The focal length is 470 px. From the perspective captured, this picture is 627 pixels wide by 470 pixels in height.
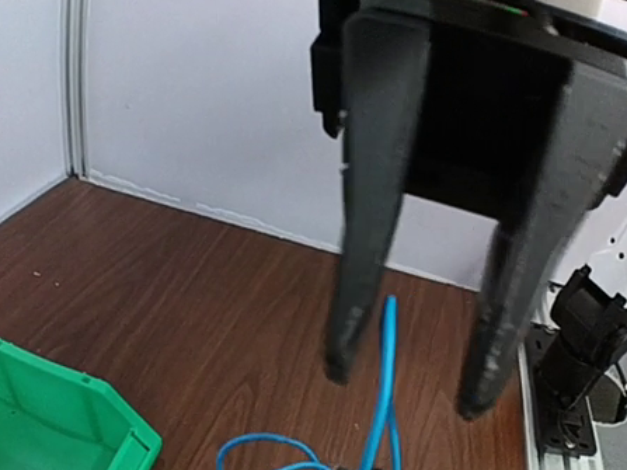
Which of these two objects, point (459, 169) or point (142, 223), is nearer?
point (459, 169)

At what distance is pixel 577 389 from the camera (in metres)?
0.421

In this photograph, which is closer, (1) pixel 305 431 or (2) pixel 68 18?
(1) pixel 305 431

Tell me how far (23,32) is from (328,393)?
2.032ft

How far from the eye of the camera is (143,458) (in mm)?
309

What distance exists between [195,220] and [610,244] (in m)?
0.518

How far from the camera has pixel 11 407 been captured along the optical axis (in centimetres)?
34.5

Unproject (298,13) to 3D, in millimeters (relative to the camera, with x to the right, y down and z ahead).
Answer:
(-23, -277, 549)

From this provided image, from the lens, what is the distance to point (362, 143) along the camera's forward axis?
9.5 centimetres

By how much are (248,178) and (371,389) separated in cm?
35.9

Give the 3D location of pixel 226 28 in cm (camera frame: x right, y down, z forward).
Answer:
(-11.9, -27.4, 58.3)

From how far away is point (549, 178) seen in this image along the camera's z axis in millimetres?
87

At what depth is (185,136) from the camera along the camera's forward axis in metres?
0.674

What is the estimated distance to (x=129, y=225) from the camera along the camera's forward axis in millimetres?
617

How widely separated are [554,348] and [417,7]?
44.5 centimetres

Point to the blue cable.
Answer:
[383,383]

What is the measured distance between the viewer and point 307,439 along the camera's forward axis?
1.264ft

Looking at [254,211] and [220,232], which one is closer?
[220,232]
